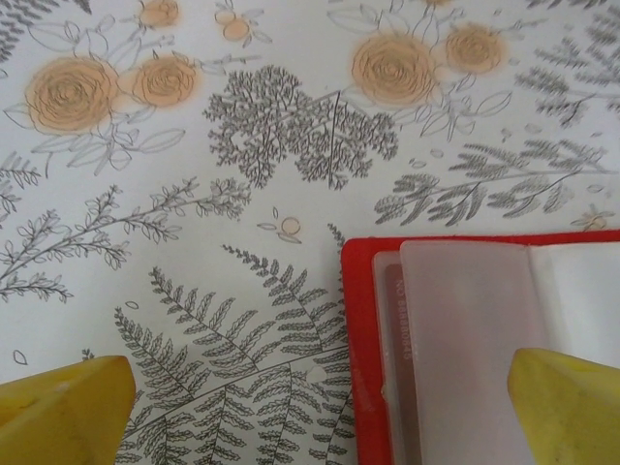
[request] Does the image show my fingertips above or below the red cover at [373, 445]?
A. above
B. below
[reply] A.
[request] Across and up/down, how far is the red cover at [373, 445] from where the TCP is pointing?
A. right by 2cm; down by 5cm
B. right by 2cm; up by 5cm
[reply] A.
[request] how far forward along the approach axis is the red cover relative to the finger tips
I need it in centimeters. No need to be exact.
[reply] 1cm
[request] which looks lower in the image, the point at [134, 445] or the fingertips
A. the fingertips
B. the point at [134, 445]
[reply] B.
